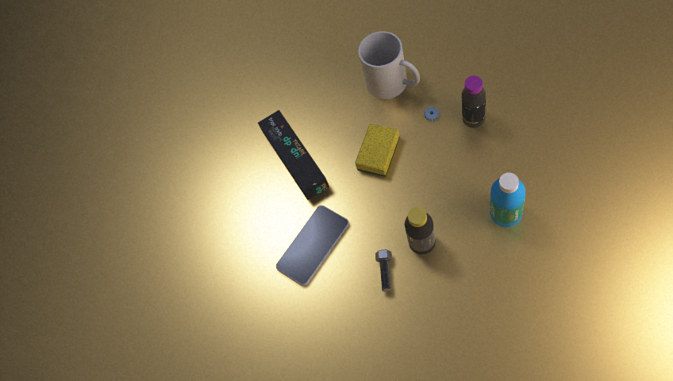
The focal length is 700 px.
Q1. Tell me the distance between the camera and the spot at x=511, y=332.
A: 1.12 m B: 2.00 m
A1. A: 1.12 m

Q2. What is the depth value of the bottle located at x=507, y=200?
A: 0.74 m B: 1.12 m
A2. B: 1.12 m

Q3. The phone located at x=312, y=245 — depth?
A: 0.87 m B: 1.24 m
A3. B: 1.24 m

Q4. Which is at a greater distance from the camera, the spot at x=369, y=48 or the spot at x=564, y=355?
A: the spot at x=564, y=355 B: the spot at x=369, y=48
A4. B: the spot at x=369, y=48

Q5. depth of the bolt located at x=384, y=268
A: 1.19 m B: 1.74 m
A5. A: 1.19 m

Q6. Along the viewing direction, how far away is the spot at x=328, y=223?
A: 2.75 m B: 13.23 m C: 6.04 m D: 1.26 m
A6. D: 1.26 m

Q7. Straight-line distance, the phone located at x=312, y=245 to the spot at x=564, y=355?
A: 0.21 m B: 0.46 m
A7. B: 0.46 m

